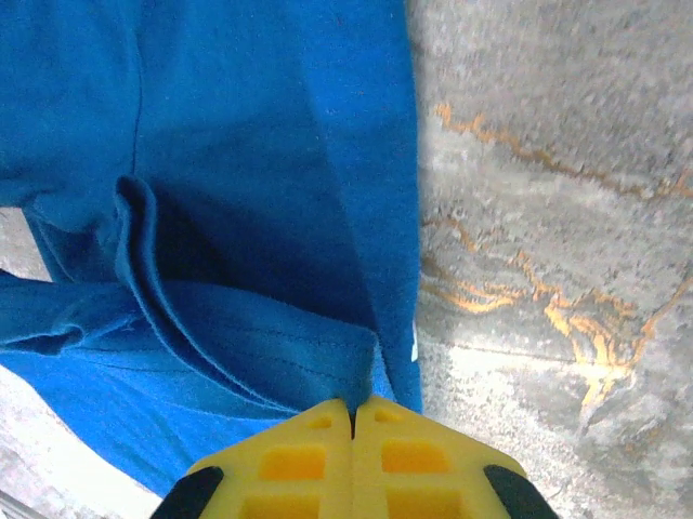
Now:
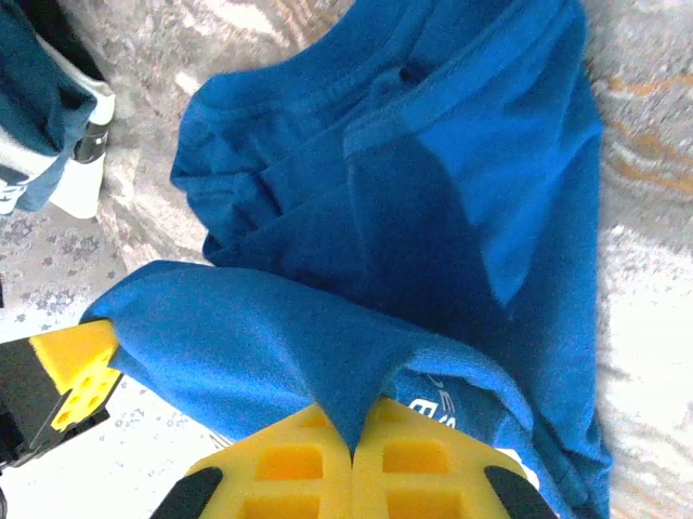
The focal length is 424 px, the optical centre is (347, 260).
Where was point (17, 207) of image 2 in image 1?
out of view
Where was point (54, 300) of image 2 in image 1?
out of view
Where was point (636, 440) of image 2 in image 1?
hidden
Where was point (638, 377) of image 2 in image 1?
hidden
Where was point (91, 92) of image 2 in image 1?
out of view
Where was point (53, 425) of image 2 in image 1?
out of view
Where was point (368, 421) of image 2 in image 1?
on the gripper
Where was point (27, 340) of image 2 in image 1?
out of view
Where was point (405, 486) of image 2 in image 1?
on the gripper
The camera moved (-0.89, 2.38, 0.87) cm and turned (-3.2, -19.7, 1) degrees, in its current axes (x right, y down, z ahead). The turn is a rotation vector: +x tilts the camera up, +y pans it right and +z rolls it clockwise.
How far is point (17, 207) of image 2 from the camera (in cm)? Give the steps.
Same point in image 1: out of view, so can't triangulate
Estimated depth ≈ 44.0 cm
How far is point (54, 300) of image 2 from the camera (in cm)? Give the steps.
Same point in image 1: out of view, so can't triangulate
Estimated depth ≈ 62.3 cm
